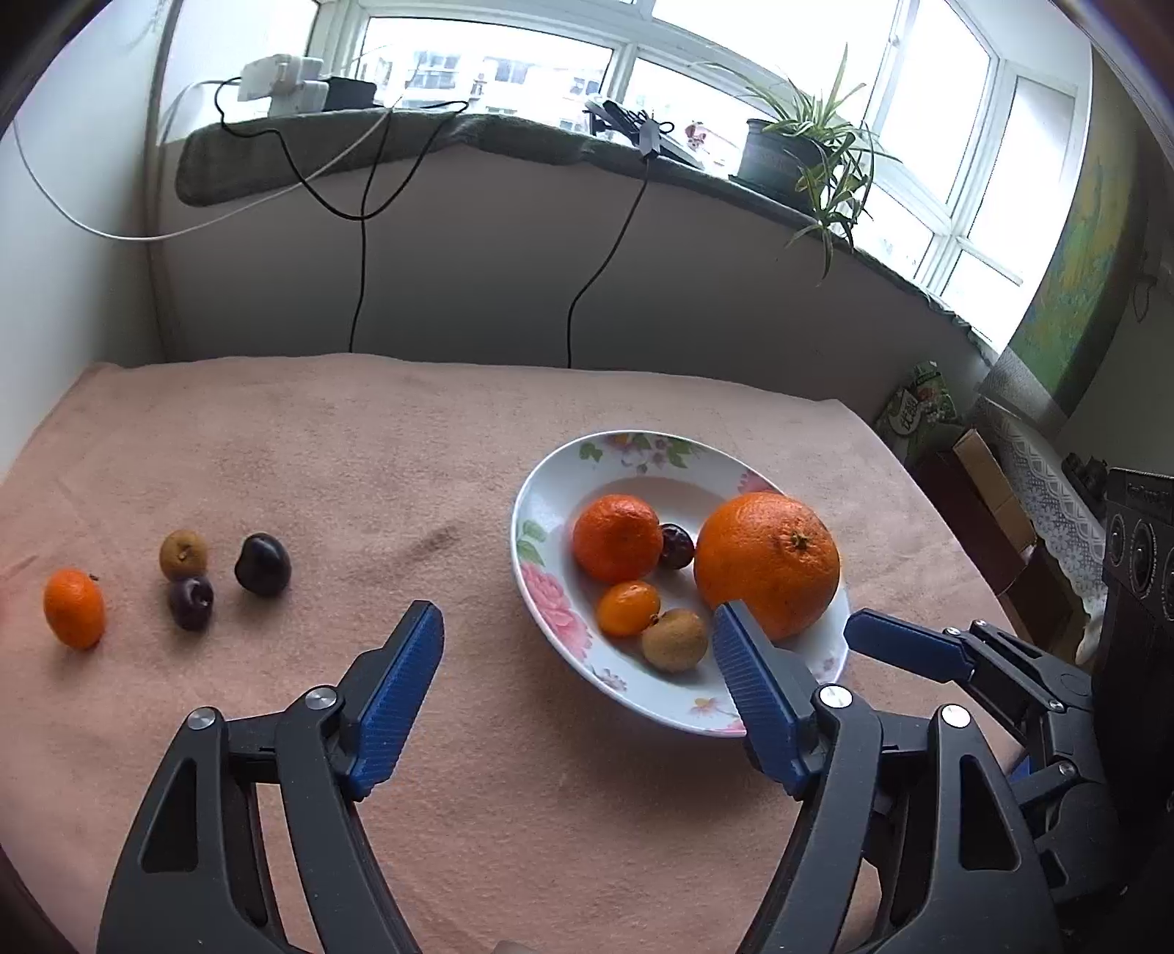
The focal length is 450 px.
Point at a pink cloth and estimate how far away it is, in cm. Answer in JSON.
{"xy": [441, 470], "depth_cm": 24.5}
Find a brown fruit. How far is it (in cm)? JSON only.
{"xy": [676, 641], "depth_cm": 17.2}
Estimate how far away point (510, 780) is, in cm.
13.8
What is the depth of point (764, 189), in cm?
45.9
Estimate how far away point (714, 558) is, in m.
0.194
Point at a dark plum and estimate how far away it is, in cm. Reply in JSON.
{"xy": [677, 545], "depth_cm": 21.7}
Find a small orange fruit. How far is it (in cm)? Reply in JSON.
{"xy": [628, 607], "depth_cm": 18.3}
